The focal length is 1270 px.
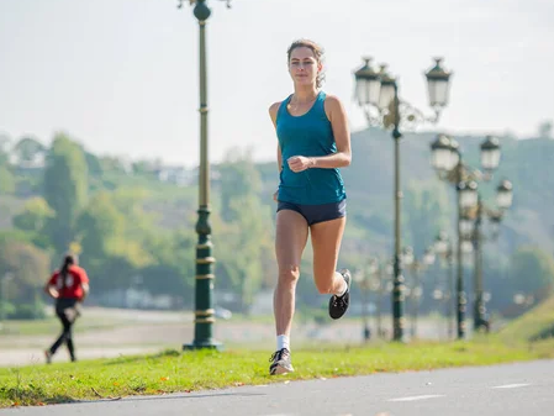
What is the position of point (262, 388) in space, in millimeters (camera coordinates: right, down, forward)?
(-107, 1308, 9187)

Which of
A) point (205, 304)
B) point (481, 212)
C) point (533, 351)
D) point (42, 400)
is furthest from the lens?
point (481, 212)

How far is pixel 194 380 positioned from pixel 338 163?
209 cm

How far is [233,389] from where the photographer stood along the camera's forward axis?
9.09 meters

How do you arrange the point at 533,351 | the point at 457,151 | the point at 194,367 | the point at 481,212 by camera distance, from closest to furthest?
the point at 194,367 < the point at 533,351 < the point at 457,151 < the point at 481,212

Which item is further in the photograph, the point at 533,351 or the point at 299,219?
the point at 533,351

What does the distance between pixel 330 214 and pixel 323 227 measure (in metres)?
0.11

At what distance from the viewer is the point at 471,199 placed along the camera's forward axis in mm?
32059

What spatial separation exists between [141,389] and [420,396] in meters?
2.03

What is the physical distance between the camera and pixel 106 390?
28.6 ft

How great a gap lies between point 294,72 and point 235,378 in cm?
247

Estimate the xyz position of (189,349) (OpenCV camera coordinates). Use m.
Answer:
(-0.98, 1.58, 14.10)

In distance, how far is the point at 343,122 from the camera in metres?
8.76

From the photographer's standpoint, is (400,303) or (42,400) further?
(400,303)

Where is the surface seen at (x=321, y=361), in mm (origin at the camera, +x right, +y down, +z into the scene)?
(453, 1560, 12901)

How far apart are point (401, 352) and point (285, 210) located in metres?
8.82

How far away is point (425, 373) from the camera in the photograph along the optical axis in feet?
41.5

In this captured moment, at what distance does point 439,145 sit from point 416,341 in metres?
5.79

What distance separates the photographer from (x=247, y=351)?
15204 millimetres

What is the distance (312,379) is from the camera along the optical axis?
10527 millimetres

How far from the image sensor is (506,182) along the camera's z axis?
117 feet

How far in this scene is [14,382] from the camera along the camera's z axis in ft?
30.9

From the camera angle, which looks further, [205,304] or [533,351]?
[533,351]
